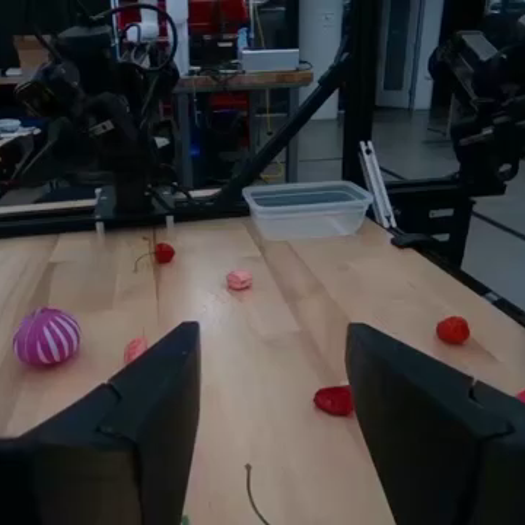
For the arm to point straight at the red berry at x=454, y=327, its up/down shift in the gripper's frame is 13.7 cm down.
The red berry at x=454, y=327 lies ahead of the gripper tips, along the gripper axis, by 27.6 cm.
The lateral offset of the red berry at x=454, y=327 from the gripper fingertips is 18.5 cm right.
